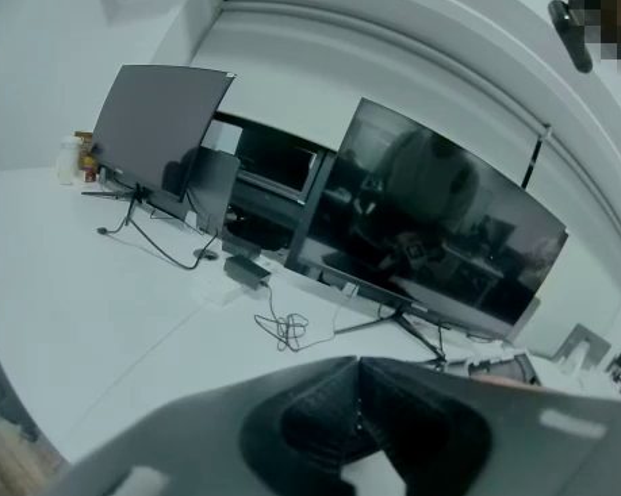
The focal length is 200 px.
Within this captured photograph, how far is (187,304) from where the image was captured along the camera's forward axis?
1.186 feet

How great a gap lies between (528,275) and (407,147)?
1.460 ft

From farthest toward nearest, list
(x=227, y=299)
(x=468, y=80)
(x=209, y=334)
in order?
(x=468, y=80) → (x=227, y=299) → (x=209, y=334)

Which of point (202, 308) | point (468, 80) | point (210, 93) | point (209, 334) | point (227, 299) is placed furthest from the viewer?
point (468, 80)

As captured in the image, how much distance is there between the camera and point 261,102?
0.81 m

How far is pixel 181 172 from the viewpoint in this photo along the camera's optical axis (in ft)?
1.65

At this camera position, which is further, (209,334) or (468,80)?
(468,80)

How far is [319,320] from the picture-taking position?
1.480 ft

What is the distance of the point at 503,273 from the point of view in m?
0.35

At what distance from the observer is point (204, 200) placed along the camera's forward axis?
0.62 metres

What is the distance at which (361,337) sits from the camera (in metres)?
0.43

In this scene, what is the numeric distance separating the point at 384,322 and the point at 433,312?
0.463ft

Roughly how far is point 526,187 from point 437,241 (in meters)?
0.83

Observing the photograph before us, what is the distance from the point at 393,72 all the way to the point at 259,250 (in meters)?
0.89

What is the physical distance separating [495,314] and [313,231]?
1.687ft

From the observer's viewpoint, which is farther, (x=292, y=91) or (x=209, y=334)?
(x=292, y=91)

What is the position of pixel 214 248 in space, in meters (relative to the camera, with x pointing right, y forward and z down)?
(-0.282, 0.592, -0.001)

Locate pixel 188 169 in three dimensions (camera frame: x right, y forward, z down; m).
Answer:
(-0.322, 0.498, -0.201)

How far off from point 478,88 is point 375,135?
2.677ft

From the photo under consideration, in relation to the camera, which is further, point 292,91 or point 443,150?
point 292,91

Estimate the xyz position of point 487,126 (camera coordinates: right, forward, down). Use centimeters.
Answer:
(75.1, 61.2, -56.5)

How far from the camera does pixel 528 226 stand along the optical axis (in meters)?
0.30

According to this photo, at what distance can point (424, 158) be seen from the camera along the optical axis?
0.34 metres
